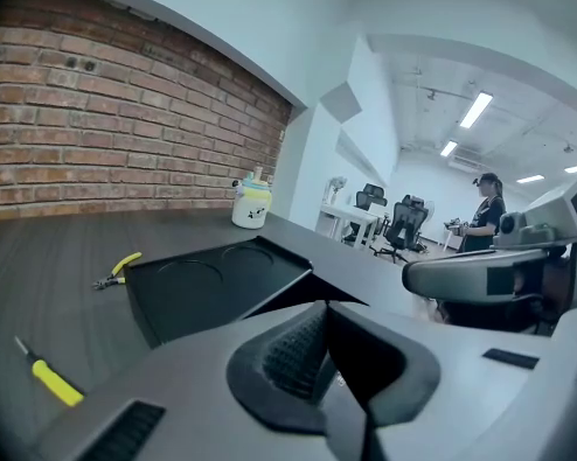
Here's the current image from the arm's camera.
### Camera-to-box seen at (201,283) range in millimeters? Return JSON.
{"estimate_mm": 209}

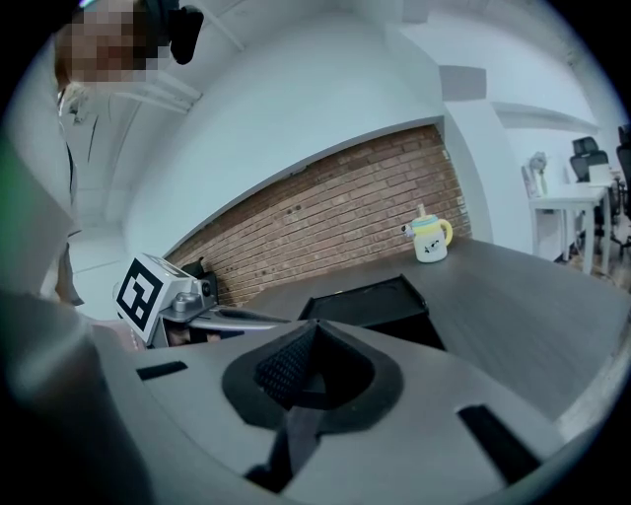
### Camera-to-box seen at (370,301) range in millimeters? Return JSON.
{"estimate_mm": 287}

